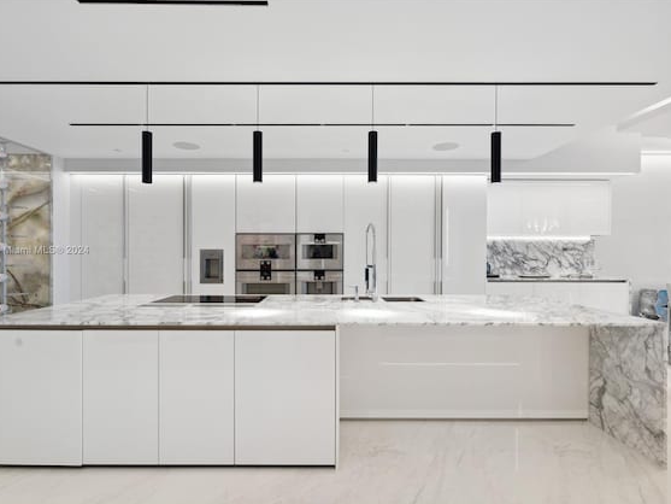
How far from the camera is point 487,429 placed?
3.00 metres

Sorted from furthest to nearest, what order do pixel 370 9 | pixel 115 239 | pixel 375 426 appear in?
1. pixel 115 239
2. pixel 375 426
3. pixel 370 9

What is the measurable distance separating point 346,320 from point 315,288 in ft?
9.77

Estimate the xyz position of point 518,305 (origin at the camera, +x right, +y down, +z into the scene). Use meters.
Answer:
(1.25, 0.37, 3.12)

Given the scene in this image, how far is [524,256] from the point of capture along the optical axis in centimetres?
615

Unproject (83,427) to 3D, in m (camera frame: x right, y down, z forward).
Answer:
(-1.37, 0.95, 2.41)

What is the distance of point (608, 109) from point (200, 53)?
302 centimetres

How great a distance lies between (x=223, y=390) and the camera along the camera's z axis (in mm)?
2445

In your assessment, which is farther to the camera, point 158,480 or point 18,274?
point 18,274

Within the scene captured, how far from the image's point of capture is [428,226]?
5455 mm

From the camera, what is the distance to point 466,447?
273cm

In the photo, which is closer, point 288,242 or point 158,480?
point 158,480

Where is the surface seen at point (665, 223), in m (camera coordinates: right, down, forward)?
(4.46, -0.38, 6.25)

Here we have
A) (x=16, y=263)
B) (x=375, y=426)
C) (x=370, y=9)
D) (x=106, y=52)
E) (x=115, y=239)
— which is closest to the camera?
(x=370, y=9)

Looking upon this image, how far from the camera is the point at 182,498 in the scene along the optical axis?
2155mm

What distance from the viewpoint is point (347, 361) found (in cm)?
311

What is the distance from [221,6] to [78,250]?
169 inches

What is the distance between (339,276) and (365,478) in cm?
316

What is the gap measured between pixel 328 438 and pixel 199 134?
9.88ft

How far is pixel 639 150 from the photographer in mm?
5491

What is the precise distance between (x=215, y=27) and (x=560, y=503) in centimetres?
285

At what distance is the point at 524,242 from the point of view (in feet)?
20.3
